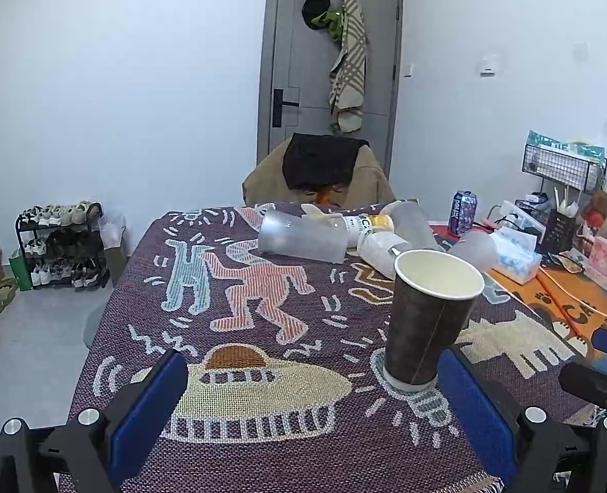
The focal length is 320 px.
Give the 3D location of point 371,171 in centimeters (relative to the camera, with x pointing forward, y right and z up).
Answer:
(111.0, 24.5, 27.4)

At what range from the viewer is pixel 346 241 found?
0.553 meters

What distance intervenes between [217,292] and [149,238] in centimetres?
23.1

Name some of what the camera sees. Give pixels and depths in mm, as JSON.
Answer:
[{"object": "purple woven cloth", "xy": [292, 472], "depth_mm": 214}, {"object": "grey door", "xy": [297, 63], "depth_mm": 1674}]

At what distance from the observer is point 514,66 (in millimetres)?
921

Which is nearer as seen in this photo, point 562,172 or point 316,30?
point 562,172

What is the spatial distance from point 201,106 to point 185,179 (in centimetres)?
46.3

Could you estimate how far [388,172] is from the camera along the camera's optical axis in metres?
2.096

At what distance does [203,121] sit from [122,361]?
5.597ft

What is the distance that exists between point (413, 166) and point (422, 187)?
0.526ft

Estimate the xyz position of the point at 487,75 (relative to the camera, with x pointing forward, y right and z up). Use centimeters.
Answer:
(108.9, 81.7, 78.5)

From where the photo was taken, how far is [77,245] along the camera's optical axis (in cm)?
159.1

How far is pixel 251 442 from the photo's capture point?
0.240 metres

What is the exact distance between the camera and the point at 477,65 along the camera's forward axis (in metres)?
1.130

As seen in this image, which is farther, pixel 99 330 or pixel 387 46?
pixel 387 46

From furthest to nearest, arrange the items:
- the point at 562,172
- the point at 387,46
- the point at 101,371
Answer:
the point at 387,46 → the point at 562,172 → the point at 101,371

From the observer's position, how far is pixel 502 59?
38.45 inches

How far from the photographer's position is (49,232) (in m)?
1.530
